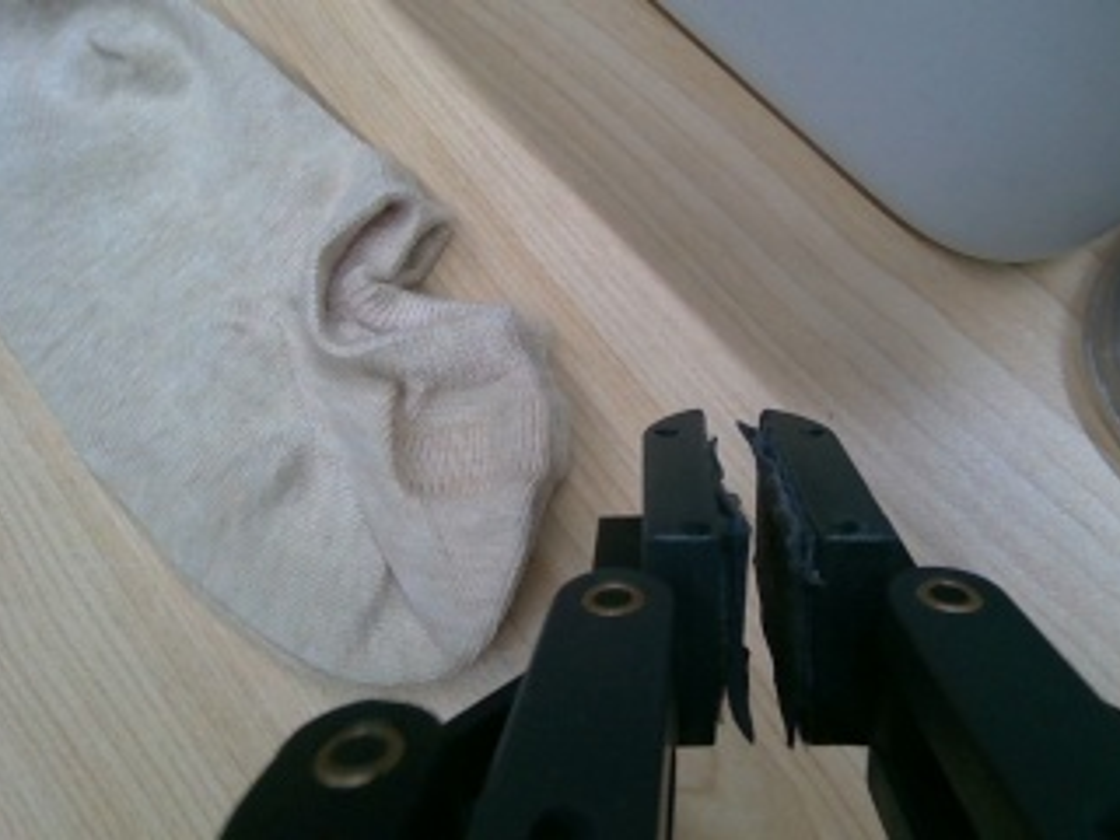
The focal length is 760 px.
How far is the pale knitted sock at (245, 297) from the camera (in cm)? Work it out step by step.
Actual span ≈ 8.8 cm
Endpoints: (65, 425), (411, 180)
Span in the image = √((411 - 65)² + (425 - 180)²) = 424 px
Depth = focal length · actual span / span in the image = 760 · 8.8 / 424 = 15.8 cm
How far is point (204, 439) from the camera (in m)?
0.15
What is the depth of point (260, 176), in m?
0.17
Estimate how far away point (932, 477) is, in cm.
14.9
